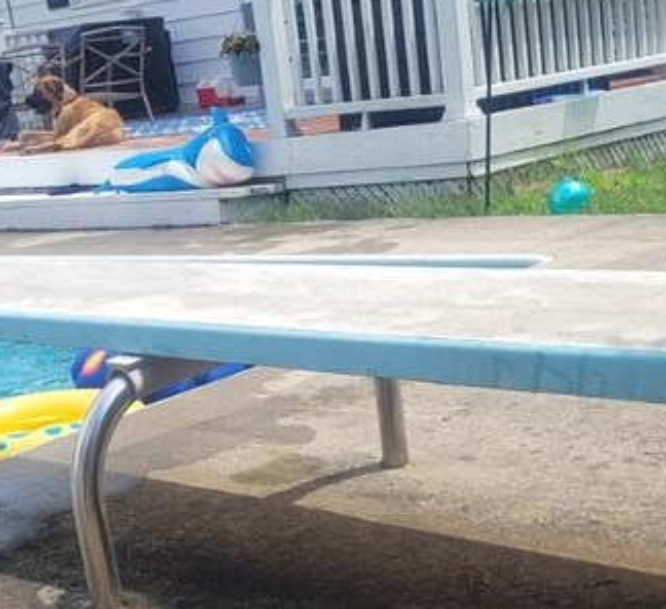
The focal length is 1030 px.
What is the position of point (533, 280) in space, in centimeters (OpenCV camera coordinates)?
(40, -5, 209)

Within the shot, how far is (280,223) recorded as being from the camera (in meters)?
6.55

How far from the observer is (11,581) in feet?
7.98

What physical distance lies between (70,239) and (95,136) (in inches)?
65.6

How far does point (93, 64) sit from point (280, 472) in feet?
28.3

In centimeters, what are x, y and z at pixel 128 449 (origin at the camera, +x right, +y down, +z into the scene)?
(-63, 45, 322)

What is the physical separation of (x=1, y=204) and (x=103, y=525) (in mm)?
6386

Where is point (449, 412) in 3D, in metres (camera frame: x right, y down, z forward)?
(0.35, 0.33, 3.22)

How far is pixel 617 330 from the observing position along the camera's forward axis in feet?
5.37

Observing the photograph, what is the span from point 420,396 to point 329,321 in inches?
60.6

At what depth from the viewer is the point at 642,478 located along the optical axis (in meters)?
2.62

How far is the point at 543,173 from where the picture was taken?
20.7 feet

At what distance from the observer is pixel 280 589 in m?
2.26

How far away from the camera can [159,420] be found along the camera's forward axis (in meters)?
3.43

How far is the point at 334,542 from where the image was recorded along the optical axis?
246cm

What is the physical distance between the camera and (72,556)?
2537mm

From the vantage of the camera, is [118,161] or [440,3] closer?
[440,3]

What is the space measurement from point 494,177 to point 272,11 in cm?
174

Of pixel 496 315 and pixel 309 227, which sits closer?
pixel 496 315

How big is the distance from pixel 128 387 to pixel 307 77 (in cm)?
493

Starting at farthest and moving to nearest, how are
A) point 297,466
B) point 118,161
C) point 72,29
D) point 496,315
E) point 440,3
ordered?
1. point 72,29
2. point 118,161
3. point 440,3
4. point 297,466
5. point 496,315

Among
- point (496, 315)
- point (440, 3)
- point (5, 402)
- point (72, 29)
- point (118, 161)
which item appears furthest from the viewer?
point (72, 29)

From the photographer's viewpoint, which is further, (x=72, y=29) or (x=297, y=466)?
(x=72, y=29)
